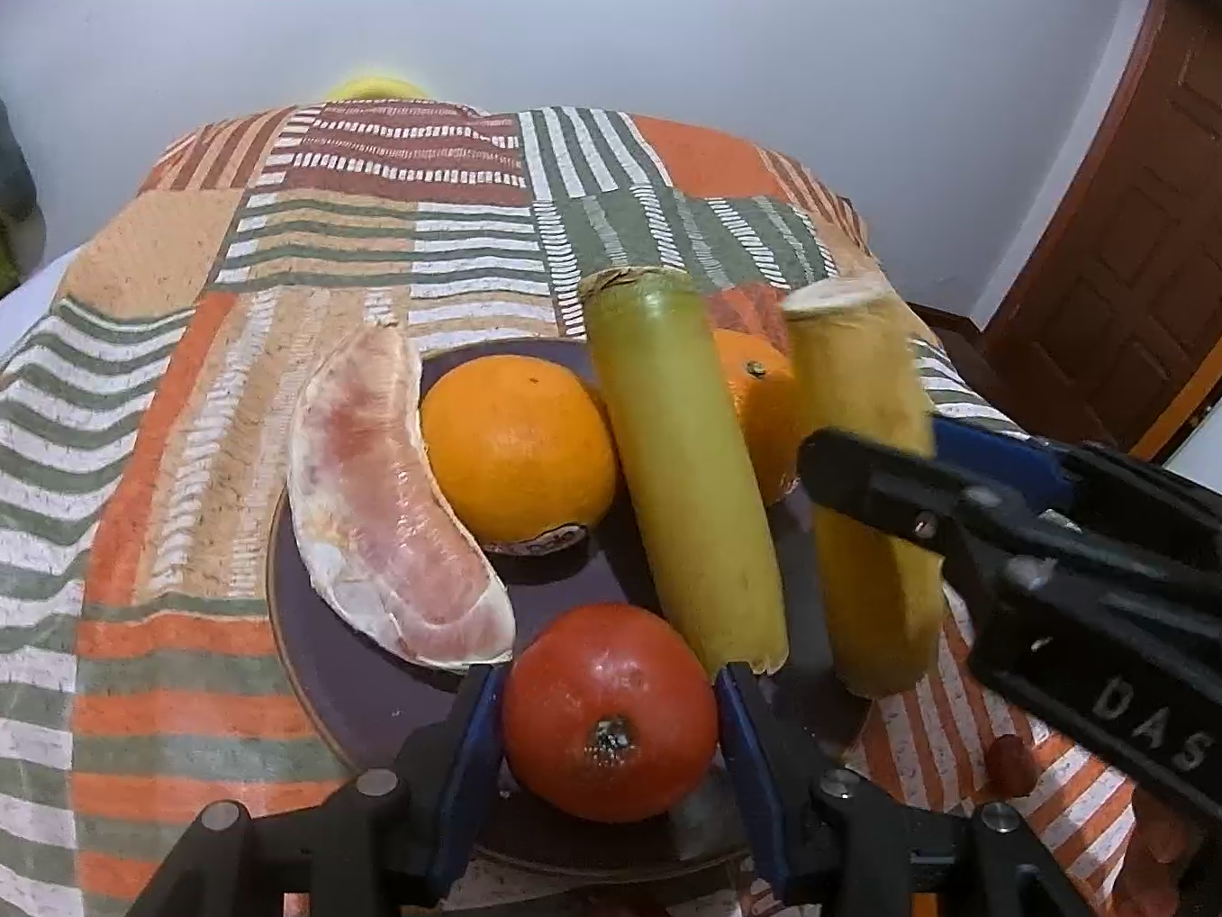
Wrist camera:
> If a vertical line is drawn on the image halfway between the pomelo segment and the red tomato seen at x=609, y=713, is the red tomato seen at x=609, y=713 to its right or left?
Right.
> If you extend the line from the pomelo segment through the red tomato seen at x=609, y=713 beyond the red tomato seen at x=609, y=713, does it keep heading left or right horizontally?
Right.
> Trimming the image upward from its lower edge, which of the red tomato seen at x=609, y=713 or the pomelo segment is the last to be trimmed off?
The pomelo segment.
